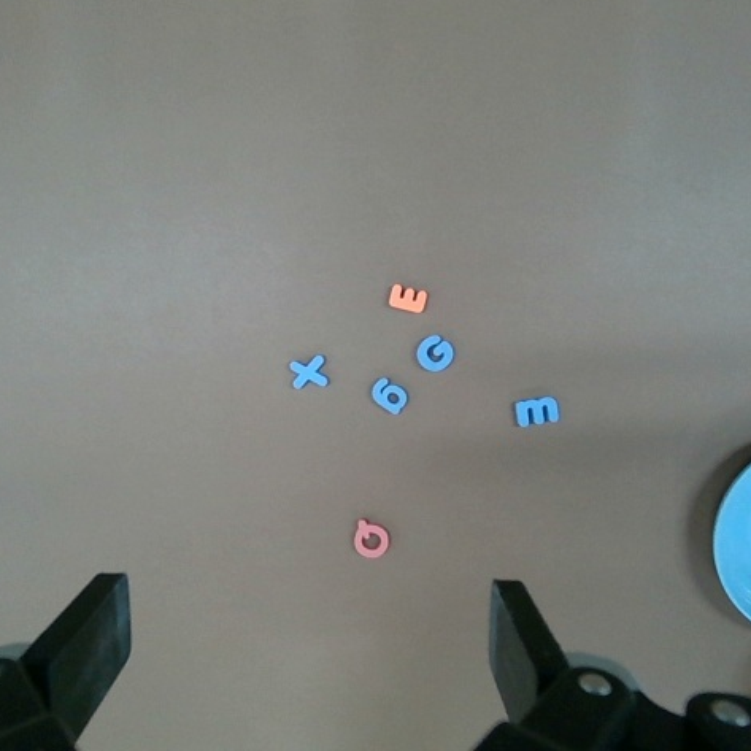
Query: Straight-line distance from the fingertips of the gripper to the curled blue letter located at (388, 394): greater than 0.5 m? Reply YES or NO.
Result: NO
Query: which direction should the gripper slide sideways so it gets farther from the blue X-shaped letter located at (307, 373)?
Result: right
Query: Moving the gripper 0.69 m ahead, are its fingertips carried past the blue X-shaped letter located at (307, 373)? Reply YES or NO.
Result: YES
